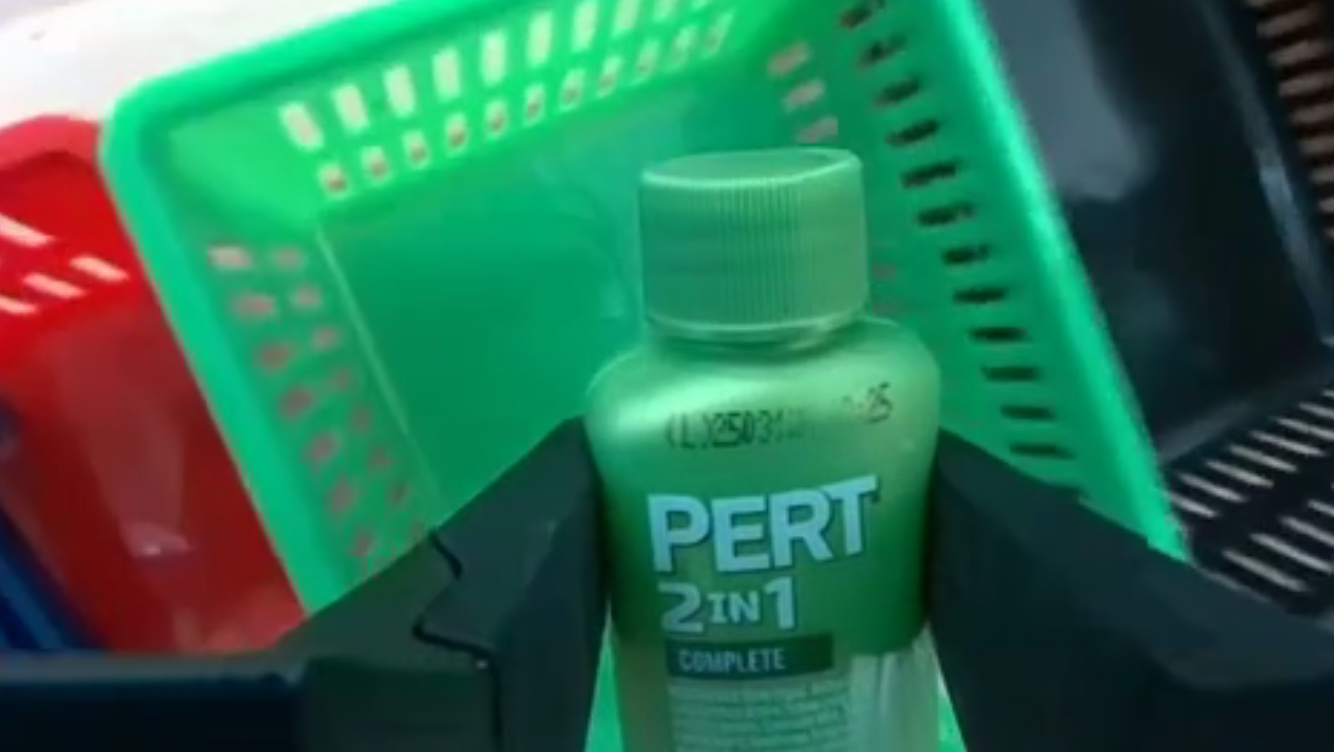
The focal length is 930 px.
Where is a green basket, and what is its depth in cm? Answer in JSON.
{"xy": [382, 208], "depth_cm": 16.3}
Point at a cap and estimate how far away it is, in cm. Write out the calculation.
Location: (750, 239)
Endpoints: (641, 248), (867, 236)
Size in pixels = sqrt((867 - 641)**2 + (248 - 236)**2) = 226 px
Actual size ~ 2.2 cm
Depth = focal length * actual size / size in pixels = 930 * 2.2 / 226 = 9.1 cm
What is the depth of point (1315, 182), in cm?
21.7
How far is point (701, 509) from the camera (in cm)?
8.2
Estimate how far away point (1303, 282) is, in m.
0.217
